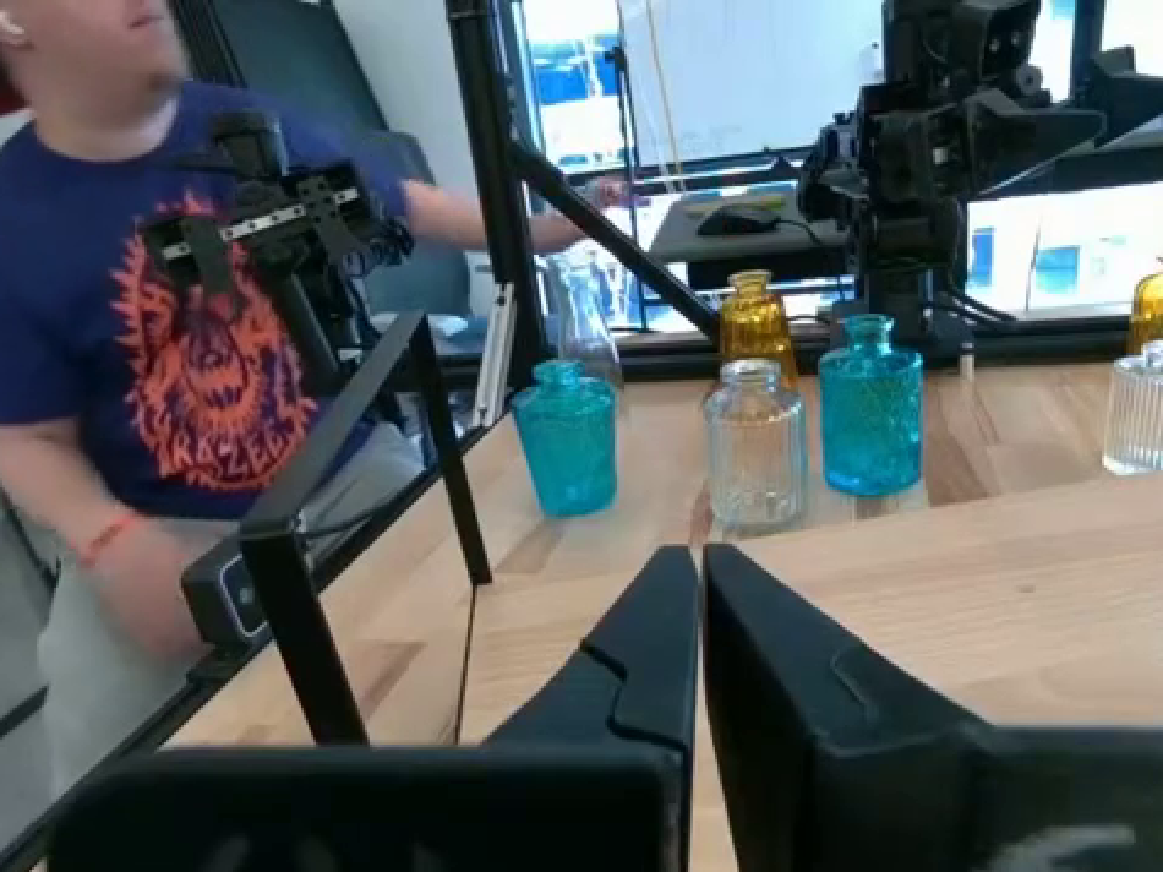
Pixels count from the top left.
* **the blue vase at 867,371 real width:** 0.058 m
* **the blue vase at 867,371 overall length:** 0.114 m
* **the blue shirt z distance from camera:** 0.685 m
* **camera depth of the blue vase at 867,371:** 0.489 m
